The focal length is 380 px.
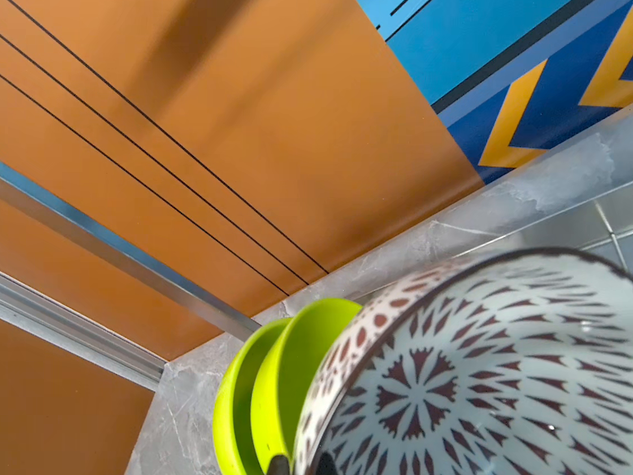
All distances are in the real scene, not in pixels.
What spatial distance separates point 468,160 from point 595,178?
10.8 centimetres

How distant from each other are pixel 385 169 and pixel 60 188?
14.67 inches

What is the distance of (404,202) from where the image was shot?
403mm

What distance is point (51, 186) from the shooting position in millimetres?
436

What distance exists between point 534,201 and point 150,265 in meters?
0.290

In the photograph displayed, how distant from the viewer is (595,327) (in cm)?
11.9

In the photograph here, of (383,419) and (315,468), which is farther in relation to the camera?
(383,419)

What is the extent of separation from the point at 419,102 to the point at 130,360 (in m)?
0.611

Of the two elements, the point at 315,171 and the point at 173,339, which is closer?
the point at 315,171

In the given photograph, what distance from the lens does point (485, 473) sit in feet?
0.437

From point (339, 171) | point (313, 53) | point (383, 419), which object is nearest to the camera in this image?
point (383, 419)

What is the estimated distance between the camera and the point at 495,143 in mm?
352

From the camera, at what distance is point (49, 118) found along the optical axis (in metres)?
0.378

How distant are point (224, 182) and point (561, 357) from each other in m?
0.347

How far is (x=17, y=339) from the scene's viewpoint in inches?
22.16

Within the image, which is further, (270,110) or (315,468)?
(270,110)

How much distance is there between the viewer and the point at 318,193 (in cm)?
40.6

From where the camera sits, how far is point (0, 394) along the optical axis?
52.0 cm

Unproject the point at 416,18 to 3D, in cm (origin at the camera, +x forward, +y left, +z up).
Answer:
(29.5, -7.4, 15.2)

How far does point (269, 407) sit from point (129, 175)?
33.2 cm

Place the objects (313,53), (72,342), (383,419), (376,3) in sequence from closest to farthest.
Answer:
(383,419) < (376,3) < (313,53) < (72,342)

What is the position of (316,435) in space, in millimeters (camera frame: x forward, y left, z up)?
(80, 0, -40)

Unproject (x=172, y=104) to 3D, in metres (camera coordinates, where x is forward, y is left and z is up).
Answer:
(0.357, 0.136, 0.115)
